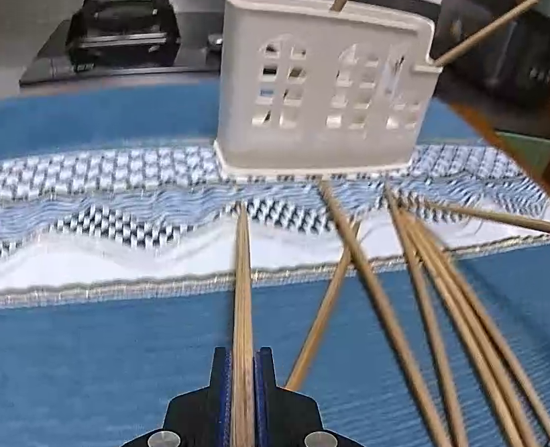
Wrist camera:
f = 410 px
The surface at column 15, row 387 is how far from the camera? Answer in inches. It's about 6.9 inches away.
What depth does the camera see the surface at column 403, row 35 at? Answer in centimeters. It's roughly 29.5 centimeters from the lens.
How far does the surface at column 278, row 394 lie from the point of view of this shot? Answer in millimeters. Its depth is about 93 millimeters.
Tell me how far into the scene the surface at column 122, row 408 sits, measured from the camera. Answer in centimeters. 18.2 centimeters from the camera.
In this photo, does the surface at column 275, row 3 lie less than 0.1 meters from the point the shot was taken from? No.
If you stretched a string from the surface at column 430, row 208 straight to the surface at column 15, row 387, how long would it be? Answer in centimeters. Around 34.4 centimeters, point to point.
